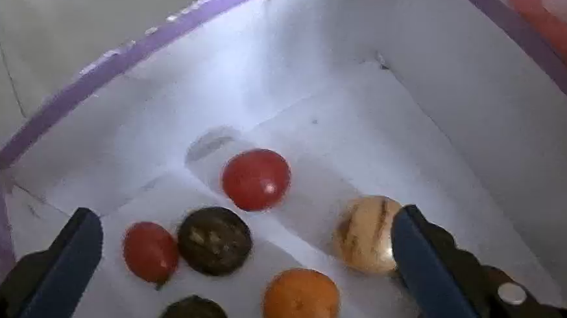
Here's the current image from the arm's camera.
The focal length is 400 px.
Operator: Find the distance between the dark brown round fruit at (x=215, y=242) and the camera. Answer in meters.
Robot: 0.198 meters.
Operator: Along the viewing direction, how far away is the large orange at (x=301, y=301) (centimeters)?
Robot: 17.5 centimeters.
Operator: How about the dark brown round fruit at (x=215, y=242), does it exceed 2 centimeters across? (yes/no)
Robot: Yes.
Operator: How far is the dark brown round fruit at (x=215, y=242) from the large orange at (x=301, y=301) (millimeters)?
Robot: 54 millimeters.
